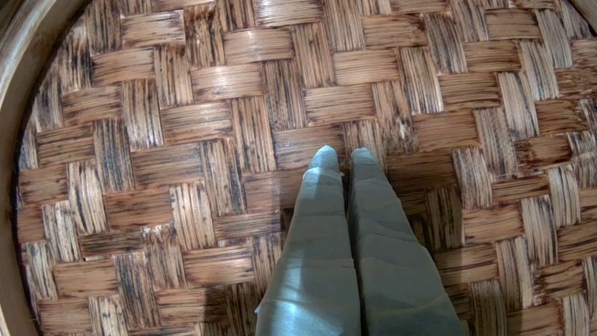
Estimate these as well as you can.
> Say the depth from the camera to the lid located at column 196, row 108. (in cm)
13.8
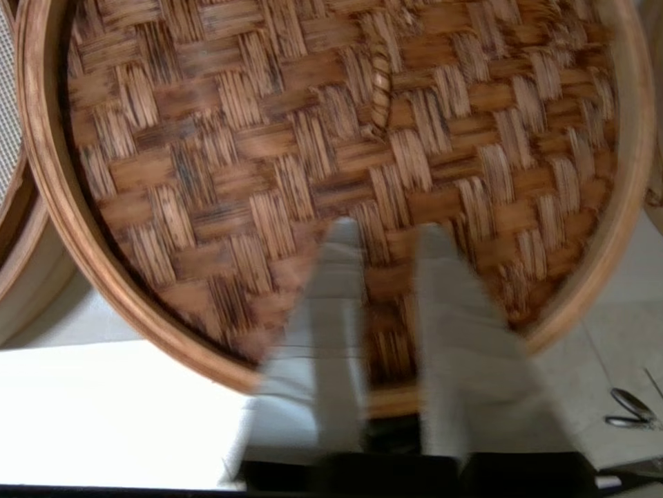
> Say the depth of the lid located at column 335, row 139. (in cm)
18.9
